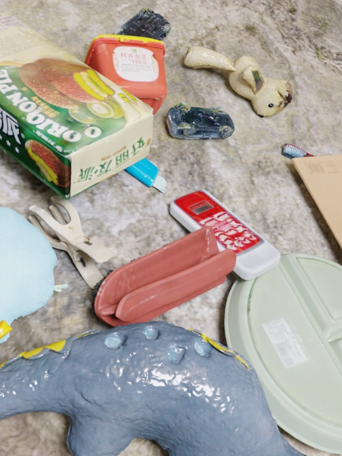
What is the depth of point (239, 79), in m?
0.763
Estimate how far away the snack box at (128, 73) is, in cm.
69.7
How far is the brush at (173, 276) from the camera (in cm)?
55.9
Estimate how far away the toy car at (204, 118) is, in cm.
73.1
